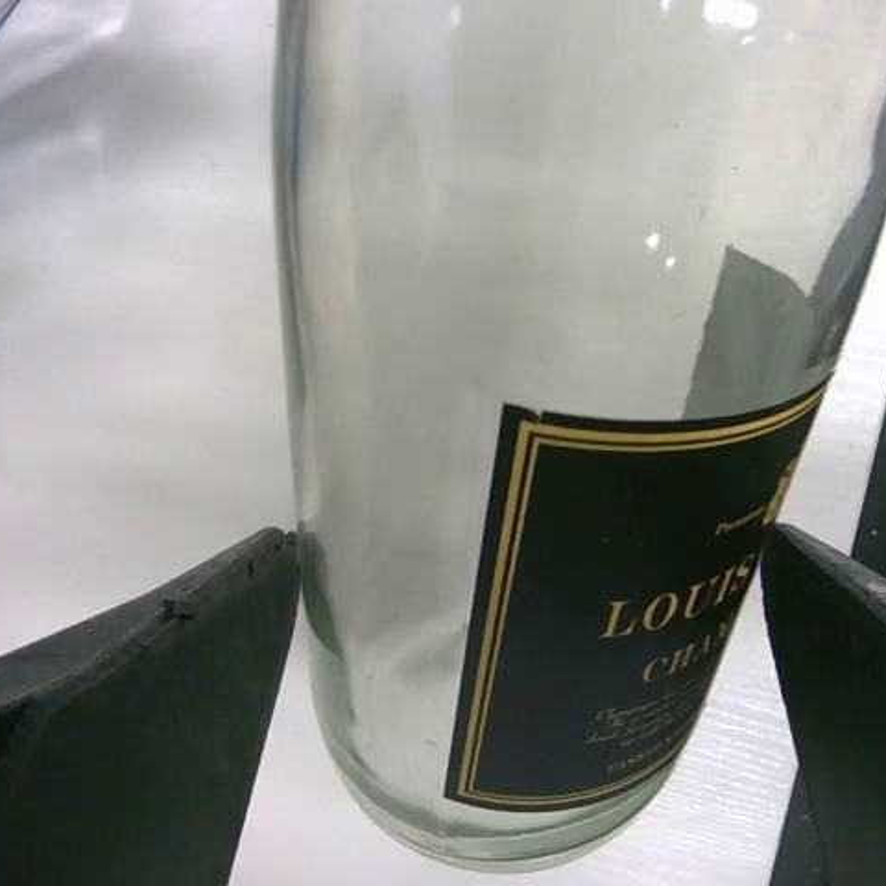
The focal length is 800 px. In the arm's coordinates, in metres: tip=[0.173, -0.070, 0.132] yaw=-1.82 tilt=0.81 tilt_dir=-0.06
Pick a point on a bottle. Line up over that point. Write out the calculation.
Bottle: at (554, 591)
Going straight down, the gripper lands at: (526, 545)
Offset right in the image ≈ 0.010 m
Offset up in the image ≈ 0.000 m
Image right, in the arm's axes = (cos(yaw), sin(yaw)) = (cos(-1.82), sin(-1.82)) = (-0.247, -0.969)
Image up, in the arm's axes = (-sin(yaw), cos(yaw)) = (0.969, -0.247)
Move = offset right * image right + offset up * image up = 0.010 * (-0.247, -0.969) + 0.000 * (0.969, -0.247) = (-0.002, -0.010) m
New position = tip + move = (0.173, -0.070) + (-0.002, -0.010) = (0.171, -0.080) m
Distance to move = sqrt((-0.002)^2 + (-0.010)^2) = 0.010 m
Lined up already (within 0.02 m)? 0.010 < 0.02, so yes
